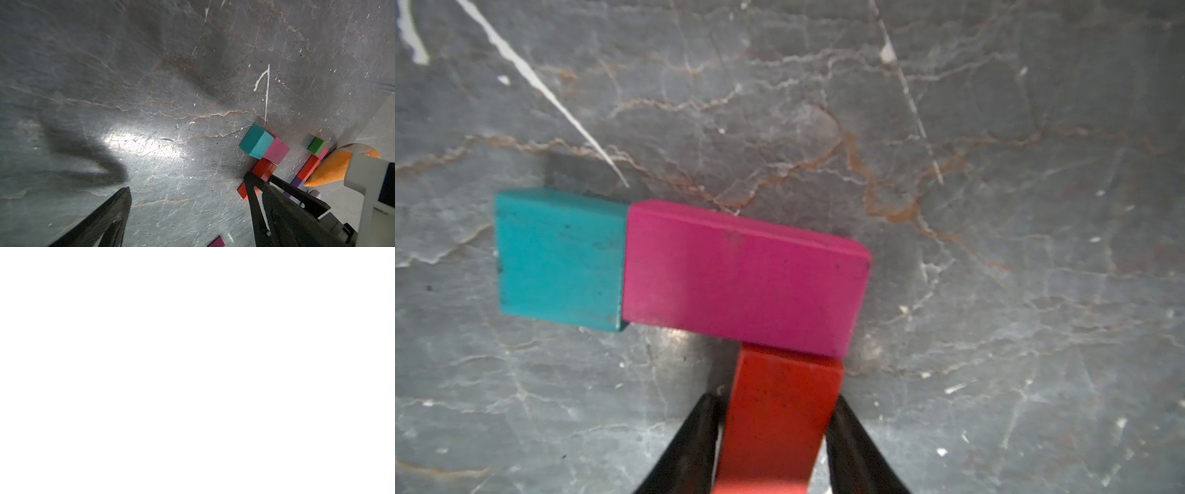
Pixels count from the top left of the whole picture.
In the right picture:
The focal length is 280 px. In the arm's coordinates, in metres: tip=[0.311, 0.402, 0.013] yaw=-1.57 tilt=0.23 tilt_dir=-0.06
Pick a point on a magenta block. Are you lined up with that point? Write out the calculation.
Magenta block: at (742, 277)
Going straight down, the gripper lands at: (779, 405)
Offset right in the image ≈ -0.010 m
Offset up in the image ≈ 0.048 m
Image right, in the arm's axes = (cos(yaw), sin(yaw)) = (cos(-1.57), sin(-1.57)) = (0.001, -1.000)
Image up, in the arm's axes = (-sin(yaw), cos(yaw)) = (1.000, 0.001)
Move = offset right × image right + offset up × image up = -0.010 × (0.001, -1.000) + 0.048 × (1.000, 0.001) = (0.048, 0.010) m
New position = tip + move = (0.311, 0.402) + (0.048, 0.010) = (0.359, 0.412) m
Distance to move = √(0.048² + 0.010²) = 0.049 m
Lined up (within 0.02 m)? 0.049 ≥ 0.02, so no
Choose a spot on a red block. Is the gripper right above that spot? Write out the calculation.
Red block: at (780, 411)
Going straight down, the gripper lands at: (779, 405)
Offset right in the image ≈ 0.000 m
Offset up in the image ≈ 0.012 m, after correcting for the viewing angle (in raw pixels, the point is below the landing spot)
Image right, in the arm's axes = (cos(yaw), sin(yaw)) = (cos(-1.57), sin(-1.57)) = (0.001, -1.000)
Image up, in the arm's axes = (-sin(yaw), cos(yaw)) = (1.000, 0.001)
Move = offset right × image right + offset up × image up = 0.000 × (0.001, -1.000) + 0.012 × (1.000, 0.001) = (0.012, 0.000) m
New position = tip + move = (0.311, 0.402) + (0.012, 0.000) = (0.323, 0.402) m
Distance to move = √(0.012² + 0.000²) = 0.012 m
Lined up (within 0.02 m)? 0.012 < 0.02, so yes
